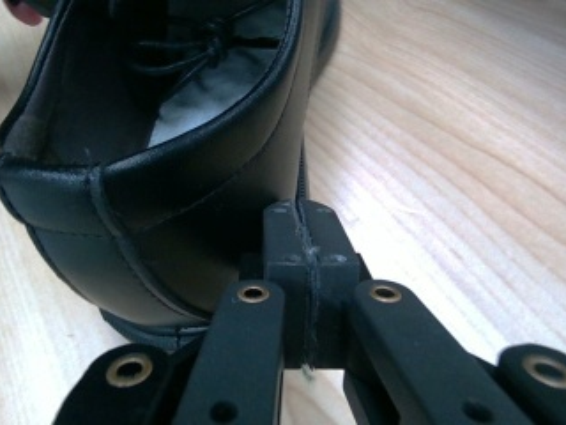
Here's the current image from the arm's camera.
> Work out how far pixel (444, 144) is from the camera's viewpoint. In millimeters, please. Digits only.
175
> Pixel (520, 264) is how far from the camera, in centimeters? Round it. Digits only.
14
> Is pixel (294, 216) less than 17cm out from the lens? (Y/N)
Y
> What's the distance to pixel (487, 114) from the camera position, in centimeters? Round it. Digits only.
18
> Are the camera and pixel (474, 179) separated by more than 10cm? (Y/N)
Y
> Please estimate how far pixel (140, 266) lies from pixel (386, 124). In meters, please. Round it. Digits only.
0.14
